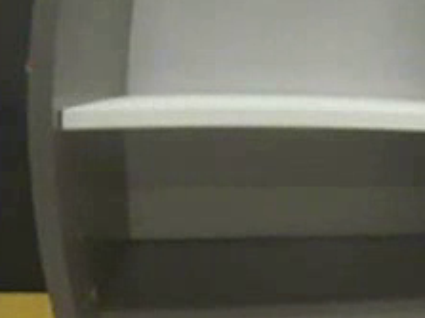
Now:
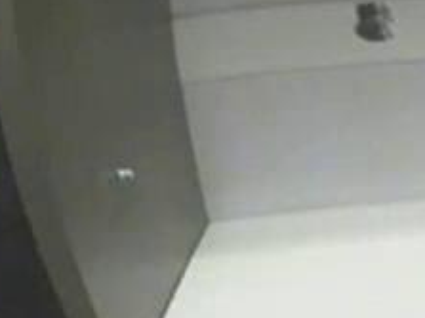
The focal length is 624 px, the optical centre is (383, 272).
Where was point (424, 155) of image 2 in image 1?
[324, 62]
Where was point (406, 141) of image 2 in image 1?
[311, 49]
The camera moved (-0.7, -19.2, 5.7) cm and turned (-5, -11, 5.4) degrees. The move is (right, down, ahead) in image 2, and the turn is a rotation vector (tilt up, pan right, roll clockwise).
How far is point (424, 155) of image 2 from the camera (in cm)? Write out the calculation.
In image 1: (324, 62)
Lens distortion: too large to triangulate
Depth ≈ 55.9 cm
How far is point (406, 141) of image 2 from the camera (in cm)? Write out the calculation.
In image 1: (311, 49)
Lens distortion: too large to triangulate
Depth ≈ 55.2 cm
